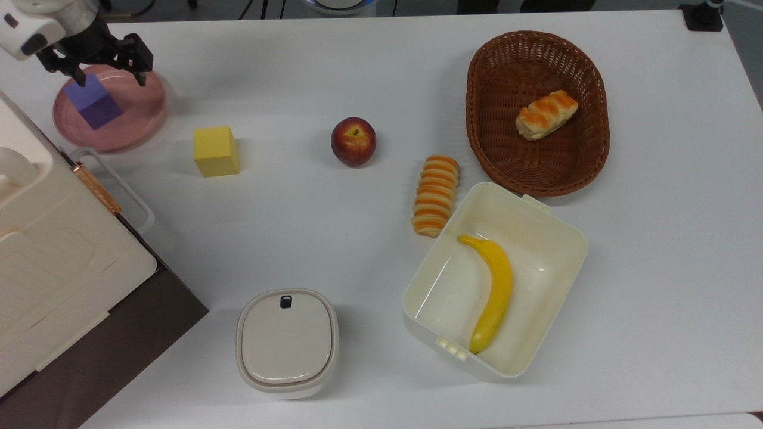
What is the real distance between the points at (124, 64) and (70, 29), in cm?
12.2
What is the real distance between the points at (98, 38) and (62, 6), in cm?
8.6
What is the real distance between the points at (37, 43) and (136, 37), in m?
0.14
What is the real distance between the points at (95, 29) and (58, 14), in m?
0.07
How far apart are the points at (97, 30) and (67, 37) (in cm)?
3.9
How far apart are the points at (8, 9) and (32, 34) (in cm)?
4.1
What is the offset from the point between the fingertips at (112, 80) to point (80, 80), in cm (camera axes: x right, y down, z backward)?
-4.1, 0.5, 1.7
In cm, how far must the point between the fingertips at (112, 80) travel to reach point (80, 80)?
4.6
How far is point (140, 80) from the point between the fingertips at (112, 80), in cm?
5.3
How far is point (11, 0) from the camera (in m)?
0.61
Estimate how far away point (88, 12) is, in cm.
66.7
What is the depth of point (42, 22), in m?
0.63
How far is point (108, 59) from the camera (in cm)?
76.3
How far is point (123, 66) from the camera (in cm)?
78.2
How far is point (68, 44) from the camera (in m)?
0.70
